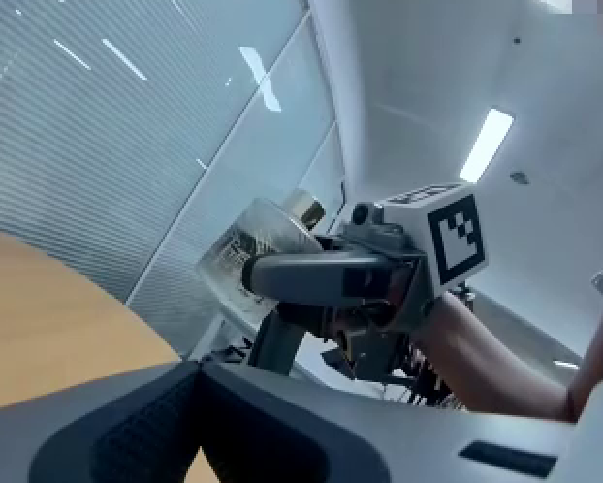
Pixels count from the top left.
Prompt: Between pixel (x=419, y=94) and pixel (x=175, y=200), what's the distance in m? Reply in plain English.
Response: Measured in 3D, the distance from pixel (x=419, y=94) to pixel (x=175, y=200) is 2.97 m.

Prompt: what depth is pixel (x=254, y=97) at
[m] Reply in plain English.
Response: The camera is separated from pixel (x=254, y=97) by 1.35 m.

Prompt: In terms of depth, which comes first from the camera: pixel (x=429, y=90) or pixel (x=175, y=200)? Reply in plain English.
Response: Between pixel (x=429, y=90) and pixel (x=175, y=200), the one more in the foreground is pixel (x=175, y=200).

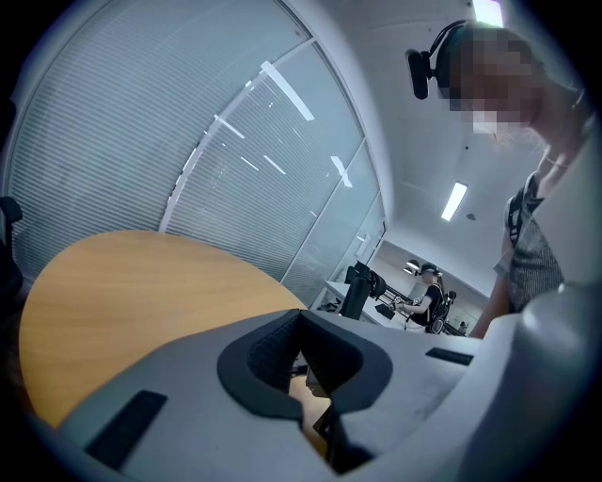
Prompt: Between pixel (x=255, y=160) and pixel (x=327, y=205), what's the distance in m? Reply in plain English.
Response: Measured in 3D, the distance from pixel (x=255, y=160) to pixel (x=327, y=205) is 0.85 m.

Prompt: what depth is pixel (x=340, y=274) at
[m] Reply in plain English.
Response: The camera is separated from pixel (x=340, y=274) by 2.56 m.

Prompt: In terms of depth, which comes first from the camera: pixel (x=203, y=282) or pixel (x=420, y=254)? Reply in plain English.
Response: Between pixel (x=203, y=282) and pixel (x=420, y=254), the one more in the foreground is pixel (x=203, y=282).

